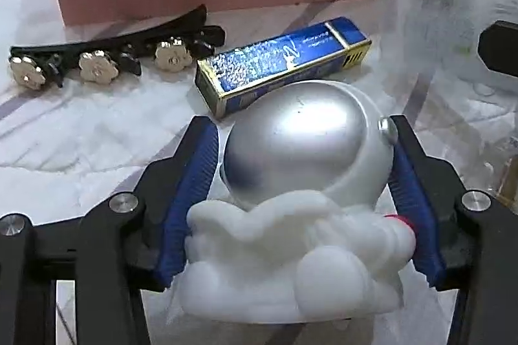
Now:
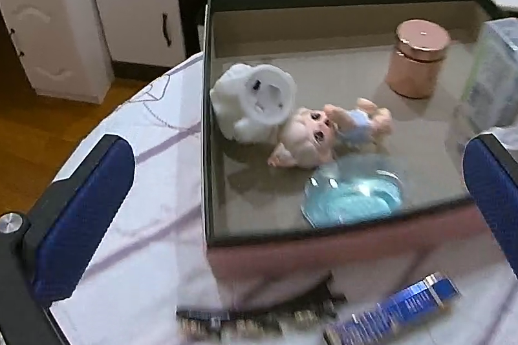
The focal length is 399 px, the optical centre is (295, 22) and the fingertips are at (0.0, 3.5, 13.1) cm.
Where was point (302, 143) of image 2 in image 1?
out of view
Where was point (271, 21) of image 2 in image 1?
out of view
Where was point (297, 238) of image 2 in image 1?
out of view
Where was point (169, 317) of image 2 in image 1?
[1, 68]
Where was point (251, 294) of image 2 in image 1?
[106, 33]
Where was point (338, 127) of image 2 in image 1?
out of view
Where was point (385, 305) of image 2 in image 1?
[276, 39]
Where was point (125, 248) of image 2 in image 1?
out of view
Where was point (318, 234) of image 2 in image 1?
out of view
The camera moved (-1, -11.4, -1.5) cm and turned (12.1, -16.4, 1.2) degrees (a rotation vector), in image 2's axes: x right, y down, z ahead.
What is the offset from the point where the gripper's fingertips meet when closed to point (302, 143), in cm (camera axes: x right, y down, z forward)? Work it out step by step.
Match in image 1: out of view, so can't triangulate
Depth ~ 24.8 cm
Right of the camera ~ 0.4 cm
Down from the camera ~ 7.7 cm
Offset = (right, down, depth) - fingertips = (0.4, 7.7, 24.8) - (0.0, 3.5, 13.1) = (0.4, 4.2, 11.7) cm
If I closed now, would that point be between the fingertips? no
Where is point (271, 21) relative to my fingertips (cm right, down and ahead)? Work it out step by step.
Match in image 1: out of view, so can't triangulate
Depth ~ 37.6 cm
Right of the camera = (x - centre x) * depth / focal length = (271 - 295) * 37.6 / 399 = -2.3 cm
Down from the camera = (y - centre y) * depth / focal length = (21 - 22) * 37.6 / 399 = -0.1 cm
Offset = (right, down, depth) - fingertips = (-2.3, -0.1, 37.6) - (0.0, 3.5, 13.1) = (-2.3, -3.6, 24.5) cm
If I closed now, would that point be between the fingertips? no
